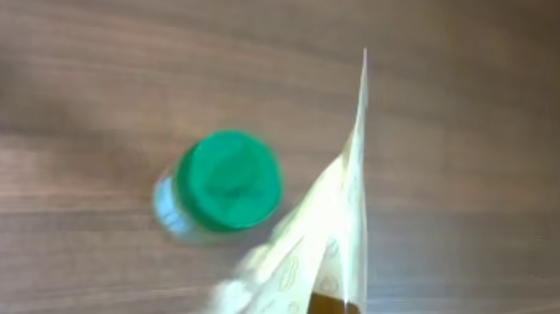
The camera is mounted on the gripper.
Prompt: Can you estimate how wide the bottle seen at <219, 193> actually is in cm? Round it. Answer in JSON.
Response: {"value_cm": 6}

